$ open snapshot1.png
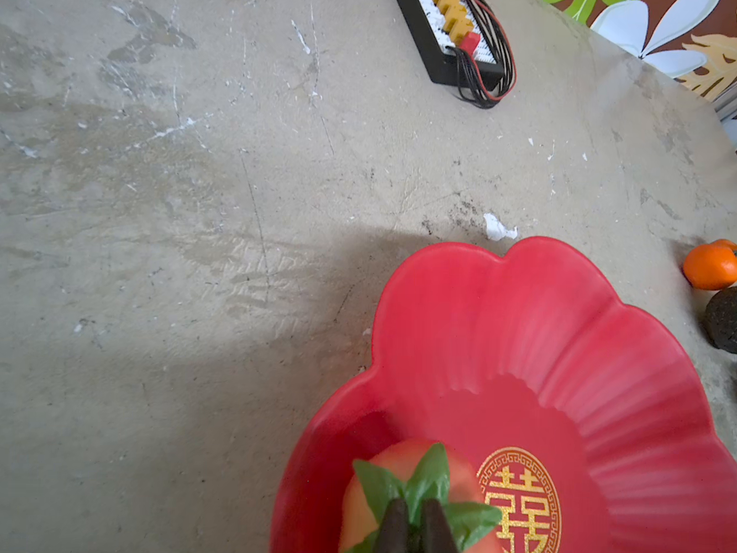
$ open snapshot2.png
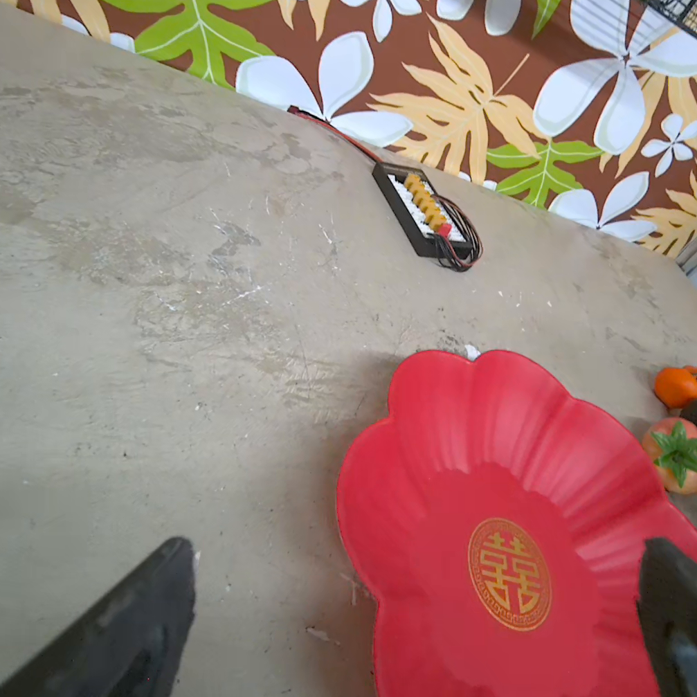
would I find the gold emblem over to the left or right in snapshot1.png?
right

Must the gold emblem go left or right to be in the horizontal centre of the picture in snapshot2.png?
left

